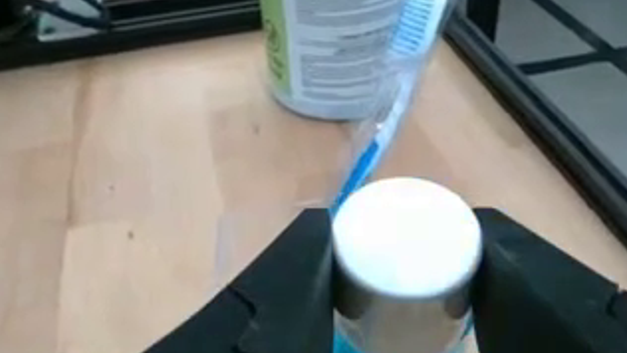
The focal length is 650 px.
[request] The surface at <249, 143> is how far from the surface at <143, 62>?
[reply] approx. 15.0 cm
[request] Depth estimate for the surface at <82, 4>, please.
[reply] approx. 55.3 cm
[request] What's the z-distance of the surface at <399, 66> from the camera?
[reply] approx. 25.1 cm
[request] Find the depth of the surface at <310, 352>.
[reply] approx. 7.1 cm
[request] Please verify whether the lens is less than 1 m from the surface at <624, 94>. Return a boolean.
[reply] false
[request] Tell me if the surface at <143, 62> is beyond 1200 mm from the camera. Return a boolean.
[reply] false
